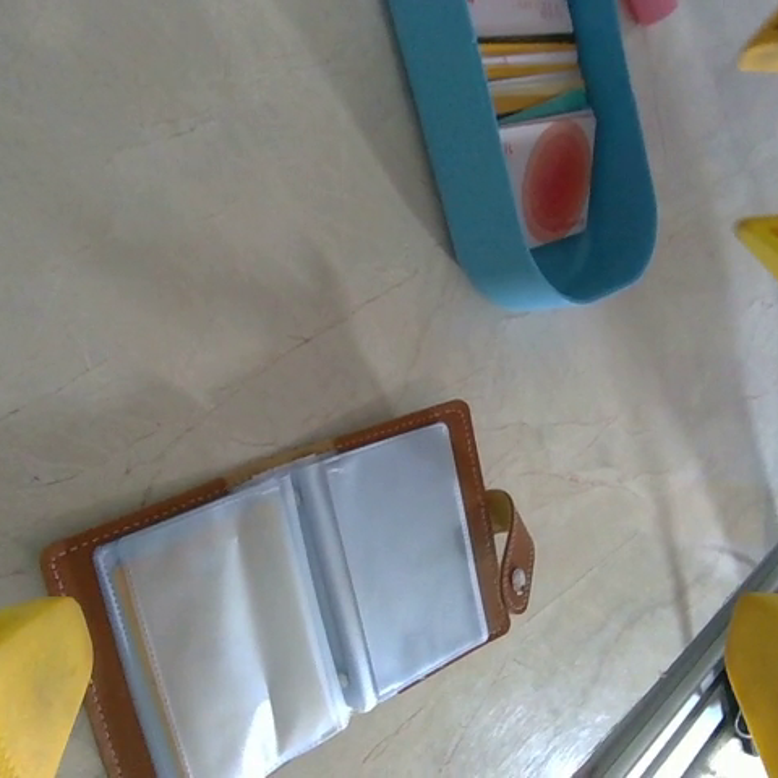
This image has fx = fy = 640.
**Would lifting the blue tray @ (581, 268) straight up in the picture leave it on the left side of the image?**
no

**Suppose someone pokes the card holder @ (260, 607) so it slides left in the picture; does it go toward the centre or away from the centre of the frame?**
away from the centre

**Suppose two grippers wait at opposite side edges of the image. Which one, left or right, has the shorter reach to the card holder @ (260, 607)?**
left

